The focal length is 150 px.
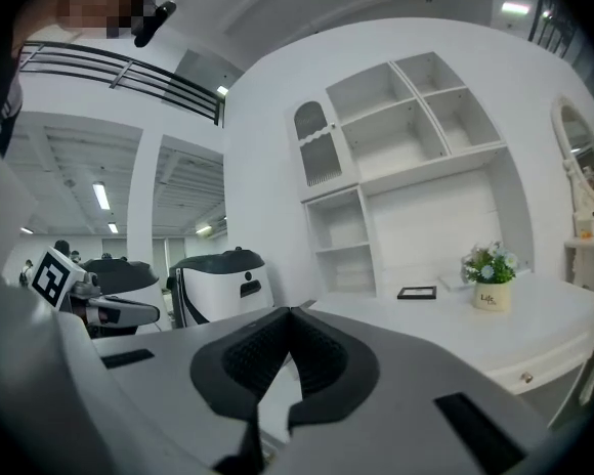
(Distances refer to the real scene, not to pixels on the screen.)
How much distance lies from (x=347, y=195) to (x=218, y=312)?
88.3cm

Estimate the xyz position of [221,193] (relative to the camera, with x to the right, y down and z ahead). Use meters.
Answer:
(-1.776, -1.022, 3.343)

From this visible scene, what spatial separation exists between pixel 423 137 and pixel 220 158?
7.182 ft

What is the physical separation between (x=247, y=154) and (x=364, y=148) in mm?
1169

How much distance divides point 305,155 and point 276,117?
2.807 ft

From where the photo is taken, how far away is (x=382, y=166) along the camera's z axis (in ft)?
2.520

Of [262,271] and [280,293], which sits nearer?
[262,271]

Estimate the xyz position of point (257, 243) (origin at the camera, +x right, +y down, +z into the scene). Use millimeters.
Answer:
(-353, 52, 1358)

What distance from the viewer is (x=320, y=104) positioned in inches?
27.26

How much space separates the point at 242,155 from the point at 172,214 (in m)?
3.885

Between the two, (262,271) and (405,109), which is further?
(262,271)

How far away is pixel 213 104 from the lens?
1893 millimetres

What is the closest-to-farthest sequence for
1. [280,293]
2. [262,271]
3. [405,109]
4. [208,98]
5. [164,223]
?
[405,109] < [262,271] < [280,293] < [208,98] < [164,223]

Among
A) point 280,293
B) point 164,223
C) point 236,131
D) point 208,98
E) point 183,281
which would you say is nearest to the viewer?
point 183,281

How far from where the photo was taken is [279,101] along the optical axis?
1189 millimetres

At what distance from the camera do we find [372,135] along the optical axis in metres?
0.725

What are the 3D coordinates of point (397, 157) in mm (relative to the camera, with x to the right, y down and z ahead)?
(566, -444, 716)

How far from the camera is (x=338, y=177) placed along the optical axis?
2.166ft

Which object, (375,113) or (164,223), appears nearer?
(375,113)

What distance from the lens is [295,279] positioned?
1.121 meters

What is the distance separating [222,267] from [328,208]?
69.3 cm

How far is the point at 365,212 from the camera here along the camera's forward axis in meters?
0.619

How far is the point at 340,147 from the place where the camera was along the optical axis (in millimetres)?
649
